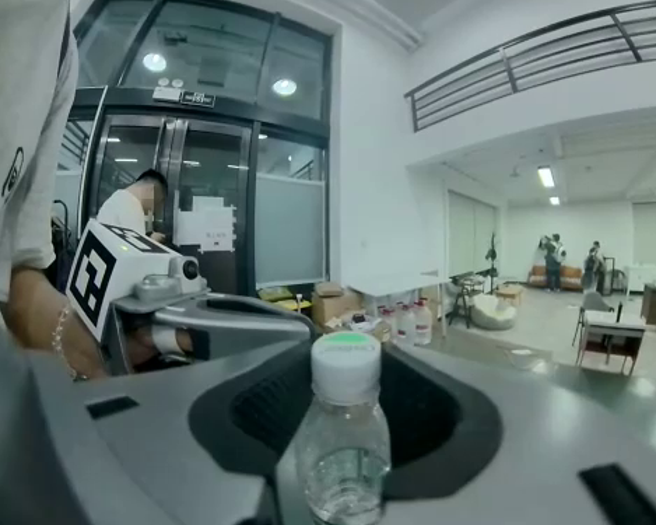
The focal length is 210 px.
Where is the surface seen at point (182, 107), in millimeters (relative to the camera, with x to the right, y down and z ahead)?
(-1537, -1517, 1603)

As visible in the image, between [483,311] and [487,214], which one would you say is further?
[487,214]

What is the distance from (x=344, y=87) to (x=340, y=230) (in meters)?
1.946

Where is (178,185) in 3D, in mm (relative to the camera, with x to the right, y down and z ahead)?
(-1494, -715, 1785)

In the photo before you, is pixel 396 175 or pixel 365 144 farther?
pixel 396 175

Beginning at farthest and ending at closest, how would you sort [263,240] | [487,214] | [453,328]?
[487,214]
[453,328]
[263,240]

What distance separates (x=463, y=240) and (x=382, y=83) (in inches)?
143.28

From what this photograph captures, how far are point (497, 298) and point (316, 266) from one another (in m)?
3.675

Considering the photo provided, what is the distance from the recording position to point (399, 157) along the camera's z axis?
2.770 meters

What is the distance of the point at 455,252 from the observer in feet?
12.970

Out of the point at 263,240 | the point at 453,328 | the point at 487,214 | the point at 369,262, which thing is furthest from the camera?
the point at 487,214

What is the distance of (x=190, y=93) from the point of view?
5.224 feet

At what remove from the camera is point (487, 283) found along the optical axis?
4697 millimetres

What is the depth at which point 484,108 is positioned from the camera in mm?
1669

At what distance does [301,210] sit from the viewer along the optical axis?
2.497m

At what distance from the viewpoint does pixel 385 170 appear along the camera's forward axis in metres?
2.658

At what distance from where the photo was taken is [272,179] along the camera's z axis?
2.284 meters

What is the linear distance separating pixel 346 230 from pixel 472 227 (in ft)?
12.624

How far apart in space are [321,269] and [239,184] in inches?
54.88

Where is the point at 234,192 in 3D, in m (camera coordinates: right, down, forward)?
(-1.003, -0.717, 2.072)

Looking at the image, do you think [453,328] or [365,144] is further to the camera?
[453,328]

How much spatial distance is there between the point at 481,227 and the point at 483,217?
0.985ft

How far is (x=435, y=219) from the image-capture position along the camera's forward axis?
3324mm
